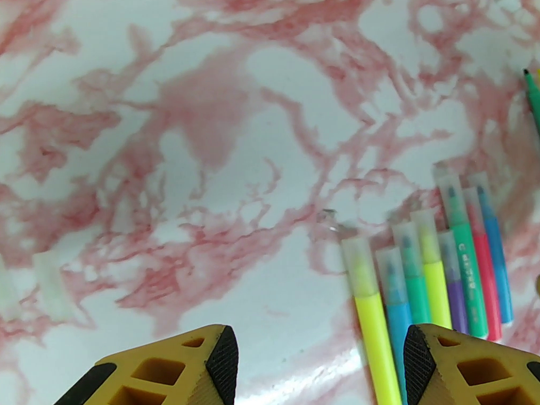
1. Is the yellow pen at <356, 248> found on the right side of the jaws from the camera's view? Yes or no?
Yes
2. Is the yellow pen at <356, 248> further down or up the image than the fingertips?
Up
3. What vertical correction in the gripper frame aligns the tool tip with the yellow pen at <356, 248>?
Down 5.5 cm
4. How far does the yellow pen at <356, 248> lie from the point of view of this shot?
20.7 cm
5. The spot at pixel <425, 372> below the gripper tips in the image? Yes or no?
Yes
